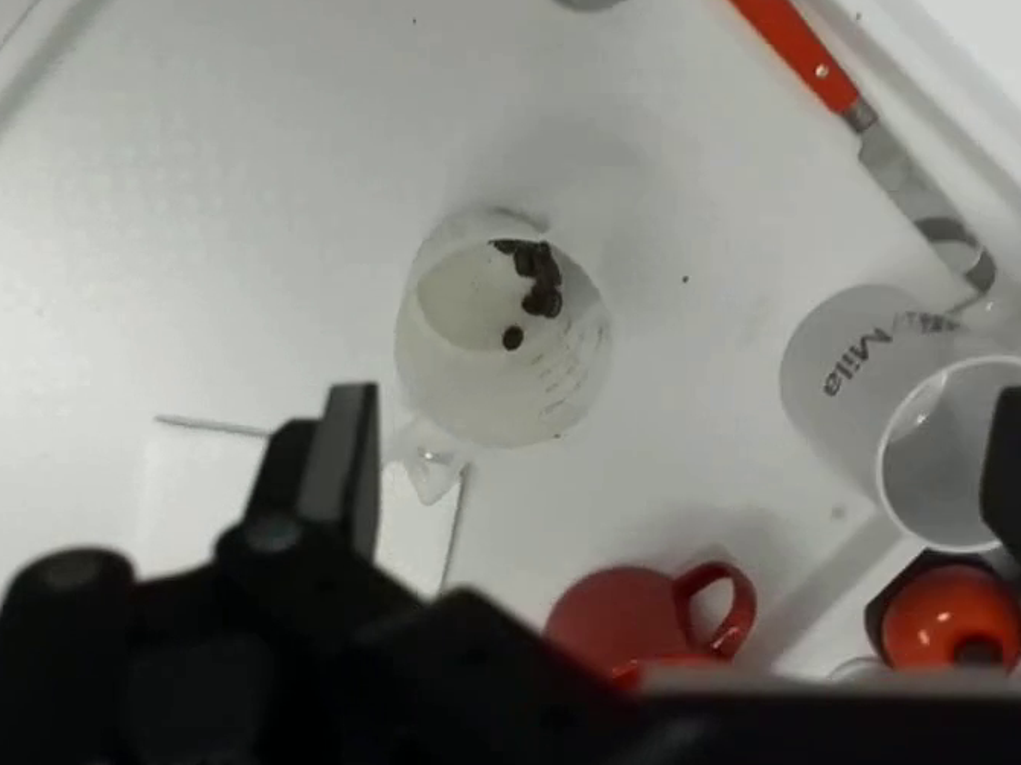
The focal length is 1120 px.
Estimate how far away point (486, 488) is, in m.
0.523
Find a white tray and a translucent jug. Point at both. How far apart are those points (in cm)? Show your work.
White tray: pixel (101, 253), depth ≈ 48.0 cm
Translucent jug: pixel (506, 384), depth ≈ 47.9 cm
Gap in the image plane ≈ 18.3 cm
Depth gap = 48.0 - 47.9 = 0.1 cm
Distance = sqrt(gap in the image plane^2 + depth gap^2) = sqrt(18.3^2 + 0.1^2) = 18.3 cm
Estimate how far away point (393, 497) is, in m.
0.511
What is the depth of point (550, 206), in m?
0.491
